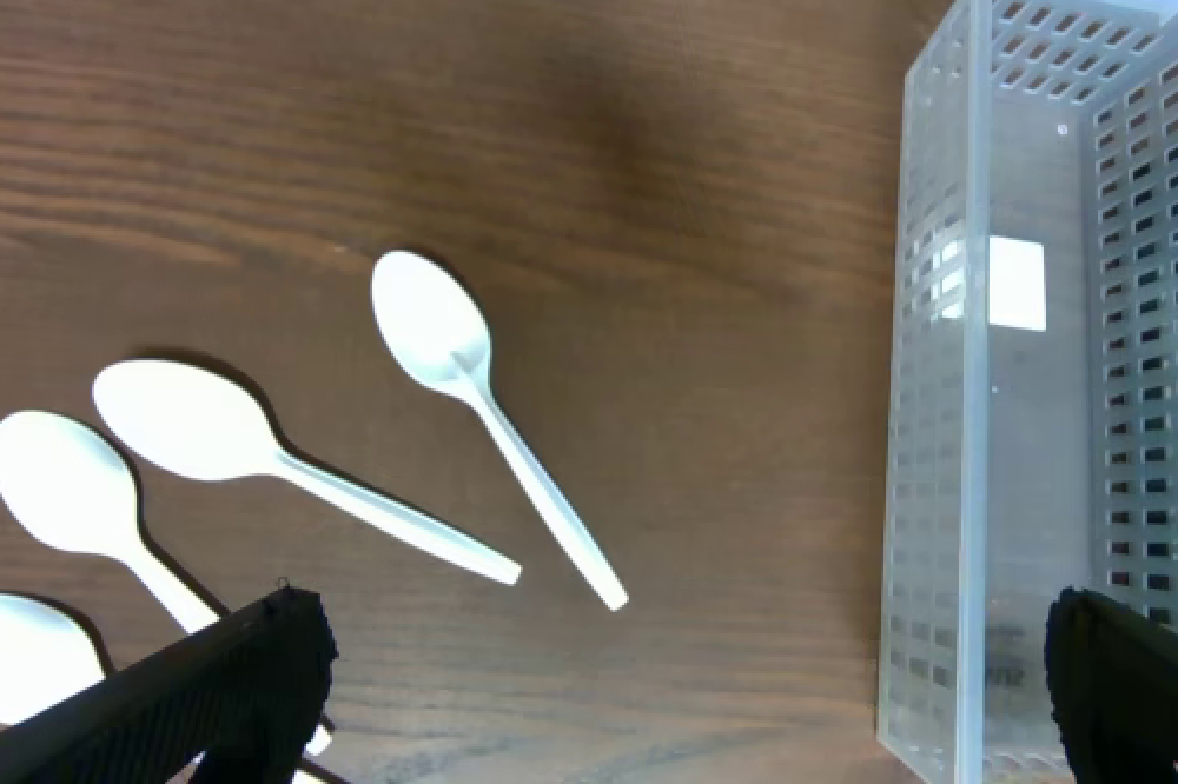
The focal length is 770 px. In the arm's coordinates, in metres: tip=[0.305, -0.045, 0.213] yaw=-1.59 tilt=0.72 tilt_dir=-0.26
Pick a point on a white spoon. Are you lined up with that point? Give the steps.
White spoon: at (429, 321)
Going straight down, the gripper lands at: (560, 570)
Gap right in the picture ≈ -0.058 m
Gap up in the picture ≈ 0.099 m
Picture right, in the arm's axes = (cos(yaw), sin(yaw)) = (cos(-1.59), sin(-1.59)) = (-0.019, -1.000)
Picture up, in the arm's axes = (-sin(yaw), cos(yaw)) = (1.000, -0.019)
Move = gap right × picture right + gap up × picture up = -0.058 × (-0.019, -1.000) + 0.099 × (1.000, -0.019) = (0.100, 0.056) m
New position = tip + move = (0.305, -0.045) + (0.100, 0.056) = (0.405, 0.011) m
Distance to move = √(0.100² + 0.056²) = 0.115 m
Lined up (within 0.02 m)? 0.115 ≥ 0.02, so no
